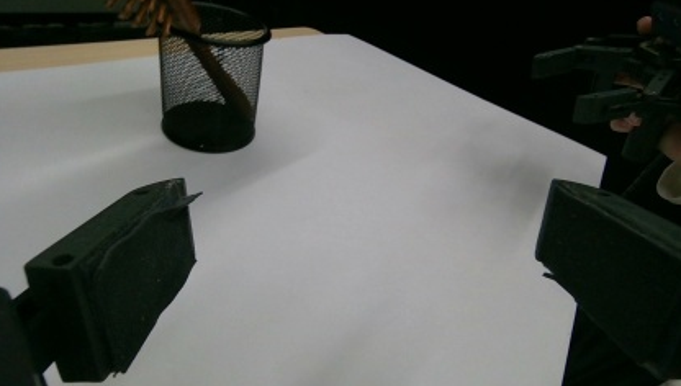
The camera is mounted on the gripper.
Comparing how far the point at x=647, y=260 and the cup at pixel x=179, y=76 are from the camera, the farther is the cup at pixel x=179, y=76.
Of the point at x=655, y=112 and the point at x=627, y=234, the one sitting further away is the point at x=655, y=112.
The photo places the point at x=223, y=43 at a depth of twenty-five centimetres.
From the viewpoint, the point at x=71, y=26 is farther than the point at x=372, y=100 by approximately one hundred twenty-nine centimetres.
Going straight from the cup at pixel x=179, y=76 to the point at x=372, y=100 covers twenty-eight centimetres.
